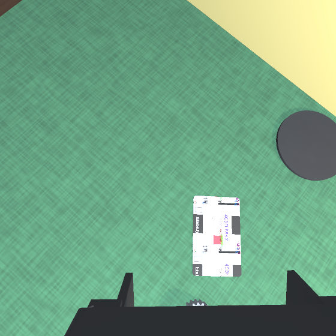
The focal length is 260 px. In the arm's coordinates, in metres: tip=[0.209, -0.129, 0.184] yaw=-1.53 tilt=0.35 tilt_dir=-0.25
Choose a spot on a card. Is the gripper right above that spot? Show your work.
Card: pixel (217, 236)
Where the gripper would land: (179, 260)
Gap right in the picture ≈ 0.043 m
Gap up in the picture ≈ 0.024 m
Picture right, in the arm's axes = (cos(yaw), sin(yaw)) = (cos(-1.53), sin(-1.53)) = (0.041, -0.999)
Picture up, in the arm's axes = (-sin(yaw), cos(yaw)) = (0.999, 0.041)
Move = gap right · picture right + gap up · picture up = 0.043 · (0.041, -0.999) + 0.024 · (0.999, 0.041) = (0.026, -0.042) m
New position = tip + move = (0.209, -0.129) + (0.026, -0.042) = (0.235, -0.171) m
Length of the move = √(0.026² + (-0.042)²) = 0.049 m
Lined up (within 0.02 m)? 0.049 ≥ 0.02, so no
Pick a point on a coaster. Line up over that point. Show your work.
Coaster: pixel (308, 144)
Where the gripper would land: (179, 260)
Gap right in the picture ≈ 0.165 m
Gap up in the picture ≈ 0.131 m
Picture right, in the arm's axes = (cos(yaw), sin(yaw)) = (cos(-1.53), sin(-1.53)) = (0.041, -0.999)
Picture up, in the arm's axes = (-sin(yaw), cos(yaw)) = (0.999, 0.041)
Move = gap right · picture right + gap up · picture up = 0.165 · (0.041, -0.999) + 0.131 · (0.999, 0.041) = (0.138, -0.159) m
New position = tip + move = (0.209, -0.129) + (0.138, -0.159) = (0.347, -0.288) m
Length of the move = √(0.138² + (-0.159)²) = 0.211 m
Already lined up (within 0.02 m)? 0.211 ≥ 0.02, so no
